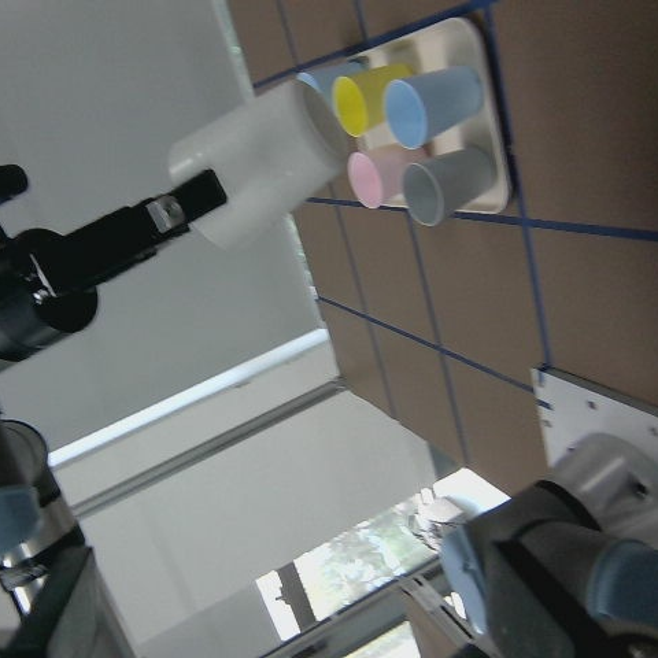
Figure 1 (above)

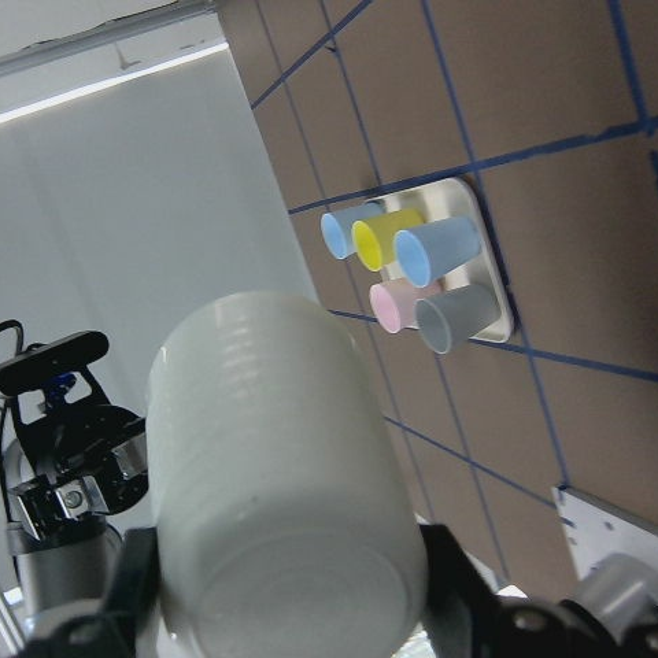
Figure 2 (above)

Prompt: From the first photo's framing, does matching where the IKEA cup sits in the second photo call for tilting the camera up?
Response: yes

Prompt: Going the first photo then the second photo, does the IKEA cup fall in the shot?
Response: yes

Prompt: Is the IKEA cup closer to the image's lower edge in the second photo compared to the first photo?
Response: yes

